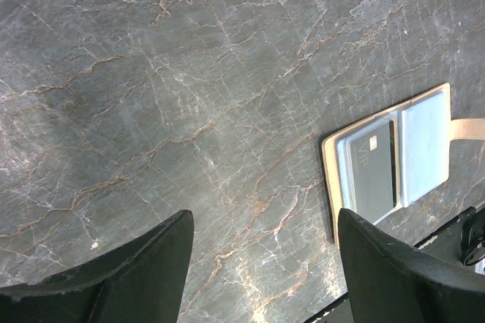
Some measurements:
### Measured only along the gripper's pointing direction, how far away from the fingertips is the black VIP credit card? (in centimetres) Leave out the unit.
9.8

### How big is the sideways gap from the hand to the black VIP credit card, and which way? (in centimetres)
right: 8.6

